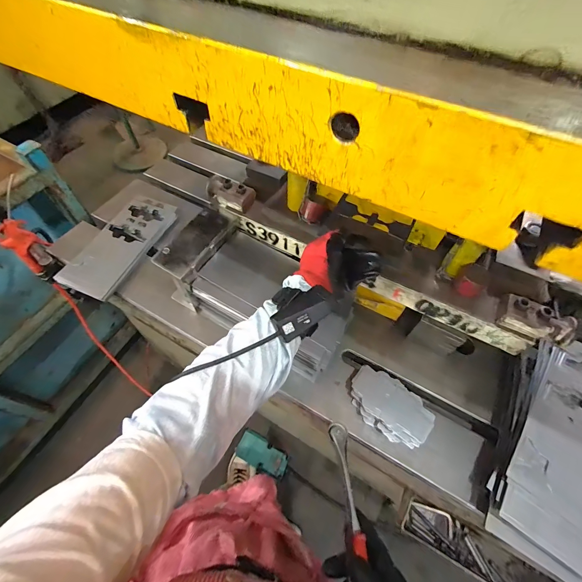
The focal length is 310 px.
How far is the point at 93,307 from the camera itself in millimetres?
1326

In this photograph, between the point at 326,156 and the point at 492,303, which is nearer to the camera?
the point at 326,156

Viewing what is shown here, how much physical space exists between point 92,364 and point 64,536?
1453 millimetres

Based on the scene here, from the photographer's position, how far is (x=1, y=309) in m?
0.967

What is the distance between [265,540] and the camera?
1.449 ft

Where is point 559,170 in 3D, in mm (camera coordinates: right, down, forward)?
(152, -69, 178)

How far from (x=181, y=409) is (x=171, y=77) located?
0.302 meters

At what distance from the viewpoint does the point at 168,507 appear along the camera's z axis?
0.265m

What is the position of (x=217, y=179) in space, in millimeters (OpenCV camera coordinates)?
(-144, -220, 601)

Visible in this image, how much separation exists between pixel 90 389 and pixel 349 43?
1727 millimetres

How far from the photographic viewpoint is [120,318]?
4.865 ft

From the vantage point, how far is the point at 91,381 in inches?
57.38

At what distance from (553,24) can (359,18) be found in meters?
0.120

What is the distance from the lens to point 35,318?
1.052 metres

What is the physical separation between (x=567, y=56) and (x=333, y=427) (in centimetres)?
45.4

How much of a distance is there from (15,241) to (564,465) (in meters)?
1.064

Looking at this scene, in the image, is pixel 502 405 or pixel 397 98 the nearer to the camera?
pixel 397 98

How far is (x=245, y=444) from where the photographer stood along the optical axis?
1.233 m

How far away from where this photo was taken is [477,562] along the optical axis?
2.160 feet

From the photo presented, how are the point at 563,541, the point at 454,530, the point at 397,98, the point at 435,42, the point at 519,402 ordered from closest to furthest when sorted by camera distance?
the point at 397,98
the point at 435,42
the point at 563,541
the point at 519,402
the point at 454,530

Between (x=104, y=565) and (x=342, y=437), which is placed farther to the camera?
(x=342, y=437)

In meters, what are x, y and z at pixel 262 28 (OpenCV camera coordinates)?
(-0.023, -0.212, 0.242)

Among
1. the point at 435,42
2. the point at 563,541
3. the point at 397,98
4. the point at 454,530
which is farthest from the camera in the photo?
the point at 454,530
